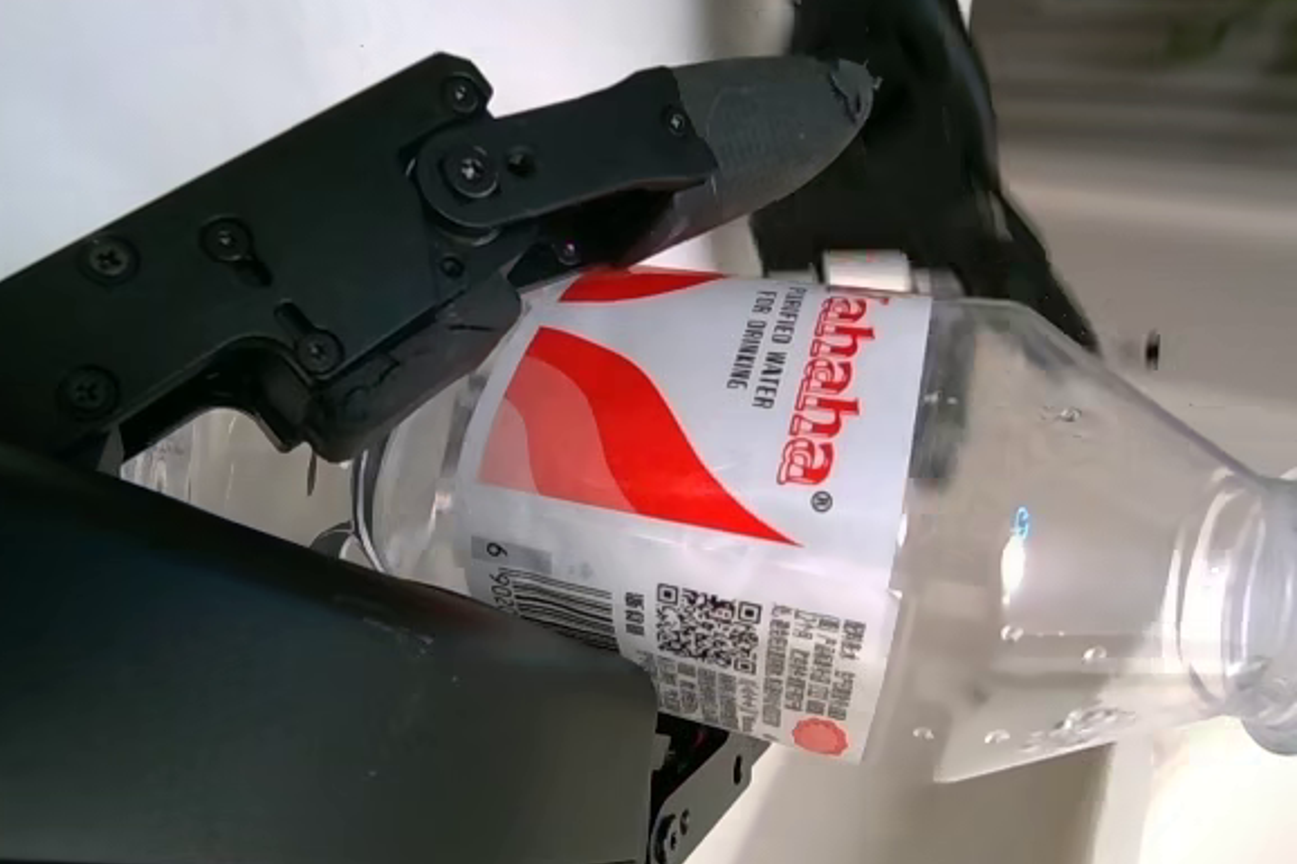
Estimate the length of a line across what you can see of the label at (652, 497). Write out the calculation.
Physical span ≈ 4.7 cm
Edges: (458, 470), (898, 531)
Span in the image = sqrt((898 - 458)^2 + (531 - 470)^2) = 444 px
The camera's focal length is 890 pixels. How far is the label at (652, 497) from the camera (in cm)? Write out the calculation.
Depth = focal length * physical span / span in the image = 890 * 4.7 / 444 = 9.4 cm
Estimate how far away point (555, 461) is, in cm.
9.5
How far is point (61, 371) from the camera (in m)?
0.067
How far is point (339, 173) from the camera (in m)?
0.079
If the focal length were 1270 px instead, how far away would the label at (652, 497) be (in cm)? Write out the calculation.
Depth = focal length * physical span / span in the image = 1270 * 4.7 / 444 = 13.4 cm
